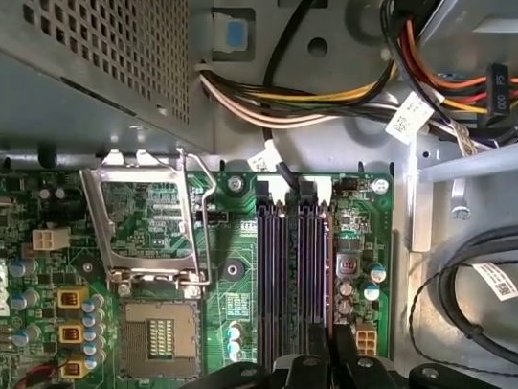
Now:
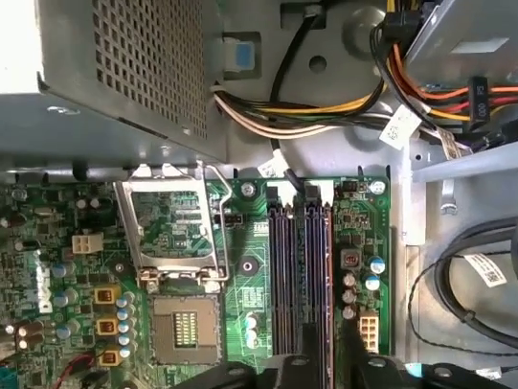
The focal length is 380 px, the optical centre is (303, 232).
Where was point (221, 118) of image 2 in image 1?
[207, 102]
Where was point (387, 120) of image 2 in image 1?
[393, 111]
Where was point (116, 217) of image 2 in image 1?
[86, 210]
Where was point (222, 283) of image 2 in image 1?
[203, 287]
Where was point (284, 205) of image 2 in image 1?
[275, 202]
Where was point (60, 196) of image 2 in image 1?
[22, 185]
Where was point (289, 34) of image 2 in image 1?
[287, 12]
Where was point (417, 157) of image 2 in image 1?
[425, 154]
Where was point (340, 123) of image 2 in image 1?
[341, 112]
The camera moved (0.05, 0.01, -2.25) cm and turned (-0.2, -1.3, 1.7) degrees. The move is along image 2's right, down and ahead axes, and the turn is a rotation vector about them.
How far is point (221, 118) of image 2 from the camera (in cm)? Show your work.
In image 1: (207, 102)
Lens distortion: small
Corrected for the turn = (207, 102) rotated by (0.2, 1.3, -1.7) degrees = (212, 104)
Parallax in y = 104 - 118 = -14 px
Pixels from centre = 104 - 232 = -128 px
Depth = (focal length × move down - pixels from centre × move ahead) / parallax = (380 × 0.01 - (-128) × (-2.25)) / (-14) = (3.8 - 288) / (-14) = -284.2 / (-14) = 20.3 cm
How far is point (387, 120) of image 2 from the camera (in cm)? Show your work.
In image 1: (393, 111)
Lens distortion: small
Corrected for the turn = (393, 111) rotated by (0.2, 1.3, -1.7) degrees = (399, 106)
Parallax in y = 106 - 120 = -14 px
Pixels from centre = 106 - 232 = -126 px
Depth = (focal length × move down - pixels from centre × move ahead) / parallax = (380 × 0.01 - (-126) × (-2.25)) / (-14) = (3.8 - 283.5) / (-14) = -279.7 / (-14) = 20.0 cm
